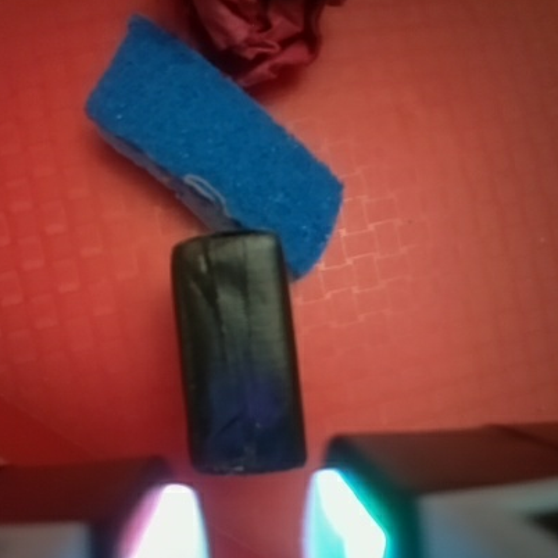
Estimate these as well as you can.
Operator: will need to grip the blue sponge, how wide is it
A: 1.2 cm
B: 2.8 cm
C: 0.8 cm
D: 1.8 cm
Robot: B
Operator: What distance is the blue sponge from the camera at?
A: 18.6 cm
B: 10.5 cm
Robot: B
Operator: What does the blue sponge measure lengthwise?
A: 2.8 cm
B: 6.7 cm
C: 4.4 cm
D: 1.8 cm
Robot: B
